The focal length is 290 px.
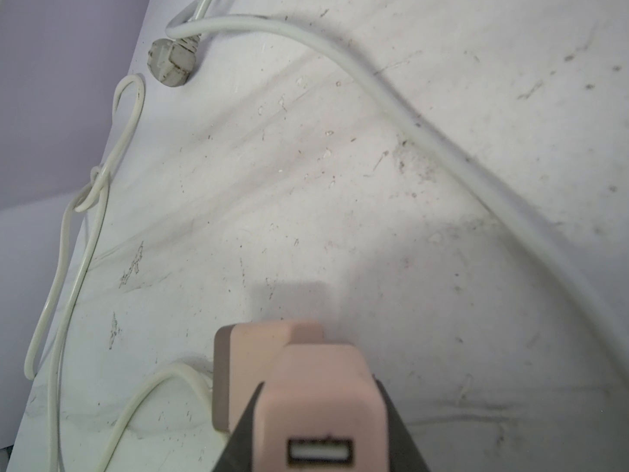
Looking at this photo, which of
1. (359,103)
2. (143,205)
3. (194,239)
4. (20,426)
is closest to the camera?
(359,103)

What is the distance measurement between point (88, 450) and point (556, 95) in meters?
0.366

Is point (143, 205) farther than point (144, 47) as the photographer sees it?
No

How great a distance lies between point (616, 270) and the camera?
0.081m

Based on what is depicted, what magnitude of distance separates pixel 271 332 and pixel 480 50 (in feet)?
0.437

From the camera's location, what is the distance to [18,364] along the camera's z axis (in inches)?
15.73

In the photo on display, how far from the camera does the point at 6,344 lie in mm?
387

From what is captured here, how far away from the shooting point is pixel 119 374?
0.238 meters

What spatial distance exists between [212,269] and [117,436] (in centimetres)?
14.0

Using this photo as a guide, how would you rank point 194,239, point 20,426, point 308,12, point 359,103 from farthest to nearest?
point 20,426, point 194,239, point 308,12, point 359,103

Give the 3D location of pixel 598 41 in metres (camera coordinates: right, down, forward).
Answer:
(0.091, -0.058, 0.091)

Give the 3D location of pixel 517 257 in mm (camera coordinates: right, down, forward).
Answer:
(66, 6, 94)

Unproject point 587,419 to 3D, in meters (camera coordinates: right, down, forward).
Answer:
(0.073, 0.046, 0.079)

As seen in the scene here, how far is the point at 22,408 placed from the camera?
41.1cm

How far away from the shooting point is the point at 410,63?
0.131 metres

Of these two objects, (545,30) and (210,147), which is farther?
(210,147)

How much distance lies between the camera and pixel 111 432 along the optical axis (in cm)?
22.7

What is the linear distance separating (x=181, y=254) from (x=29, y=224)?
0.317 metres

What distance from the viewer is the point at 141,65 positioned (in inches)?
13.91

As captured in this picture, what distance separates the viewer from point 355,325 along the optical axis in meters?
0.125

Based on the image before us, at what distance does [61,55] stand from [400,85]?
1.508 ft

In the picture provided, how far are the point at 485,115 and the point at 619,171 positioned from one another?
0.042 m

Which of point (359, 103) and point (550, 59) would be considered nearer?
point (550, 59)
